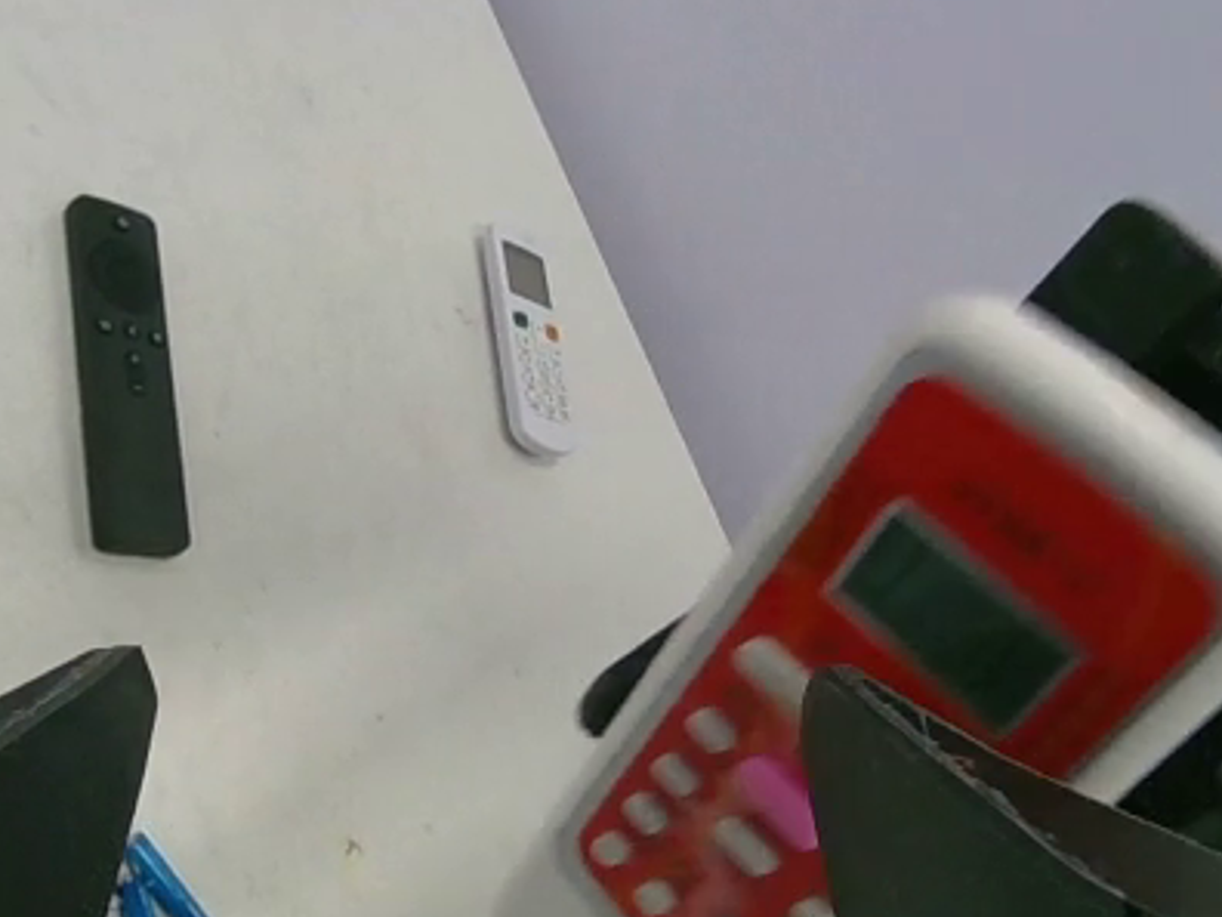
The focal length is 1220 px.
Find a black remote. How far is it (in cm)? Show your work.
Position in the image: (124, 372)
Endpoints: (79, 380), (171, 372)
Size in the image = sqrt((171 - 79)**2 + (380 - 372)**2) = 92 px
Actual size ~ 3.7 cm
Distance from the camera = focal length * actual size / size in the image = 1220 * 3.7 / 92 = 49.1 cm
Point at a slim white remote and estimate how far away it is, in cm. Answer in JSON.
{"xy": [526, 341], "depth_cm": 69.1}
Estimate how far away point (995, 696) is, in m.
0.144
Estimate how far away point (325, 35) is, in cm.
67.1
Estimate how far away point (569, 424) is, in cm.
69.6
